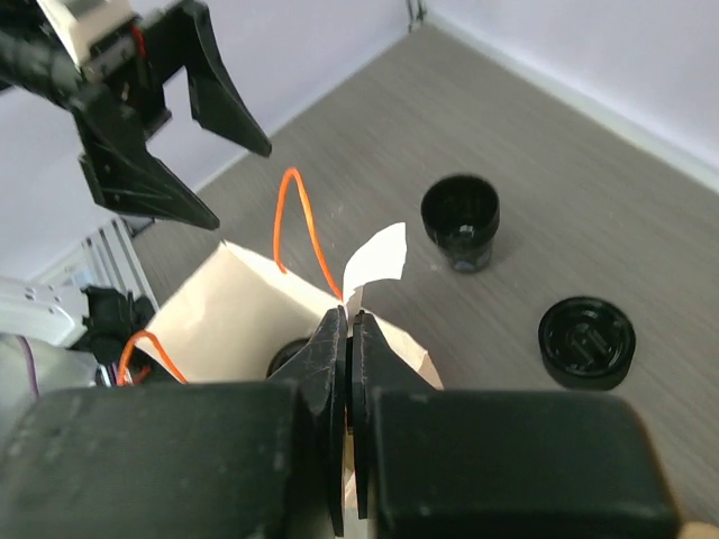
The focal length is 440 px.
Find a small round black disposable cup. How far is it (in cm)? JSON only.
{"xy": [461, 207], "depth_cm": 56.0}
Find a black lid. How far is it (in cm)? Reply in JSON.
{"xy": [588, 341], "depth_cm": 45.6}
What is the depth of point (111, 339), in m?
0.57
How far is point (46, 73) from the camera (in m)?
0.29
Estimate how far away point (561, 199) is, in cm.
60.5
